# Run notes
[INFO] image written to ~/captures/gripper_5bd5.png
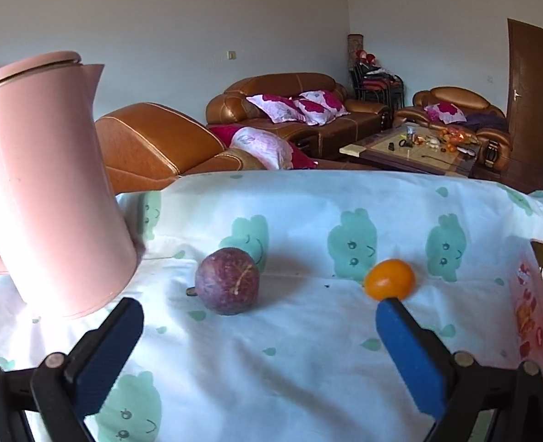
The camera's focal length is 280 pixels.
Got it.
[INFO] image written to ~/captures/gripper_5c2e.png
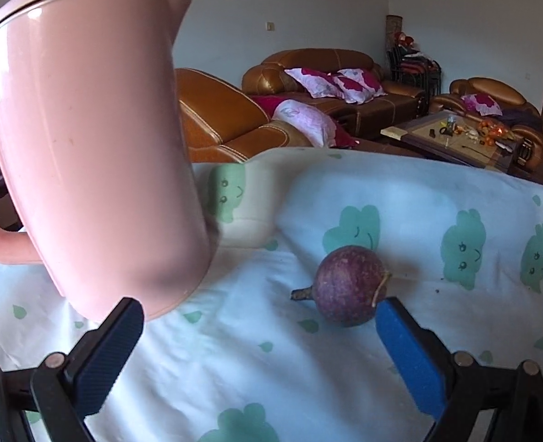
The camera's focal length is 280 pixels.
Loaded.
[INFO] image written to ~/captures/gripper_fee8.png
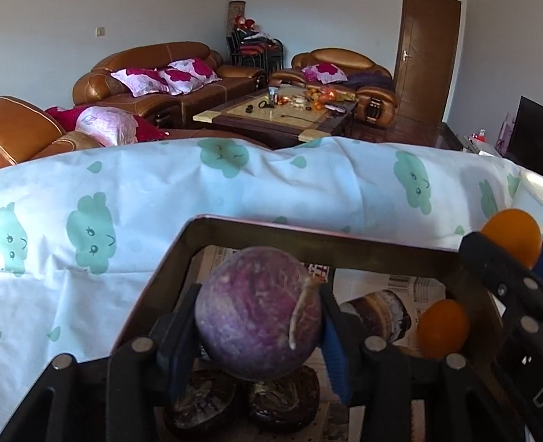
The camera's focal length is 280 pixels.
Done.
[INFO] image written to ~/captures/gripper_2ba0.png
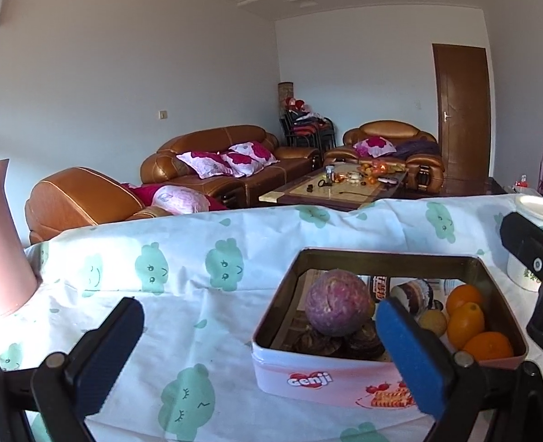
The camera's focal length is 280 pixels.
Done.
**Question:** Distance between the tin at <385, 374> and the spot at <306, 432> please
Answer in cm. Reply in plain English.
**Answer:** Roughly 6.4 cm in a straight line.

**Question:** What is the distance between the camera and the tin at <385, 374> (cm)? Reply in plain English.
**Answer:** Estimated at 14.1 cm.

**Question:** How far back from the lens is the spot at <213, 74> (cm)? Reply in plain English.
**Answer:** The spot at <213, 74> sits about 315.7 cm away.

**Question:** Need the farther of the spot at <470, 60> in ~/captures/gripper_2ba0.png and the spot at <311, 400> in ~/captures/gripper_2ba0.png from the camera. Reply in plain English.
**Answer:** Looks like the spot at <470, 60> in ~/captures/gripper_2ba0.png.

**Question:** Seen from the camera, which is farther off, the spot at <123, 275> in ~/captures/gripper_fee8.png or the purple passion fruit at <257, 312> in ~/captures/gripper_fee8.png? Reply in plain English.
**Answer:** Probably the spot at <123, 275> in ~/captures/gripper_fee8.png.

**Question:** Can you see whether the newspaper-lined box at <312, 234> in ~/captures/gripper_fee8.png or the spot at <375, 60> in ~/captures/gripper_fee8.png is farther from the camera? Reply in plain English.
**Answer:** That would be the spot at <375, 60> in ~/captures/gripper_fee8.png.

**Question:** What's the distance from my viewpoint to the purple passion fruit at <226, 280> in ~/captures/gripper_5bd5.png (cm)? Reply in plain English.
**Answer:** Around 18.2 cm.

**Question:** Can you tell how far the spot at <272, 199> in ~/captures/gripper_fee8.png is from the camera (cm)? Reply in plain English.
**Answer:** It's roughly 20.9 cm from the lens.

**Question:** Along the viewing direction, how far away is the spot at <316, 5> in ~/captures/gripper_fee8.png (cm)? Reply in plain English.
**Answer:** Estimated at 318.1 cm.

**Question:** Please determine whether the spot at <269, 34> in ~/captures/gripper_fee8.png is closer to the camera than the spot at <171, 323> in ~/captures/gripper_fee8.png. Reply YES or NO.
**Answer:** NO

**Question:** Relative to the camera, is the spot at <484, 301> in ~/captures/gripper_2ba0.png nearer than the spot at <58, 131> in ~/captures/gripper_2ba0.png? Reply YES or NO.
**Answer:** YES

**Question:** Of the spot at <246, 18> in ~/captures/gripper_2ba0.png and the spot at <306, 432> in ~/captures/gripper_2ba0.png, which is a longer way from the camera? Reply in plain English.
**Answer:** The spot at <246, 18> in ~/captures/gripper_2ba0.png, I'd say.

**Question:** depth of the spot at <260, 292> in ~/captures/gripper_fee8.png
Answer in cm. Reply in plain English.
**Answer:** 8.4 cm.

